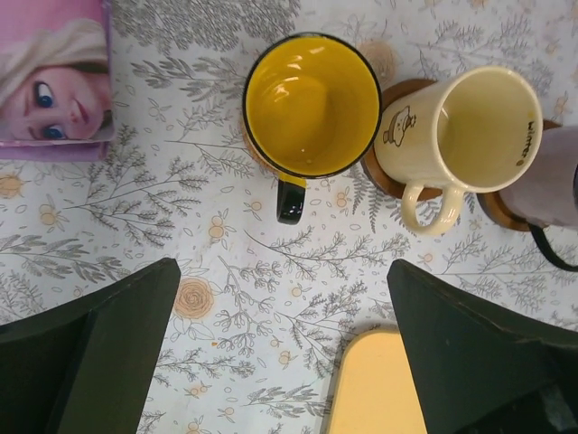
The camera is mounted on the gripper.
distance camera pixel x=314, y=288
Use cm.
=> 33.4 centimeters
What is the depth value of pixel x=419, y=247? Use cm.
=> 34.3 centimeters
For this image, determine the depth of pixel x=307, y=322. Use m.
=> 0.337 meters
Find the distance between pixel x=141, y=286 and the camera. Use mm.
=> 113 millimeters
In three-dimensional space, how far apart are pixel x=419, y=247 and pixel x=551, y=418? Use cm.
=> 29.2 centimeters
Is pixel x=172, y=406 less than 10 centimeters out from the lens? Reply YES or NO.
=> NO
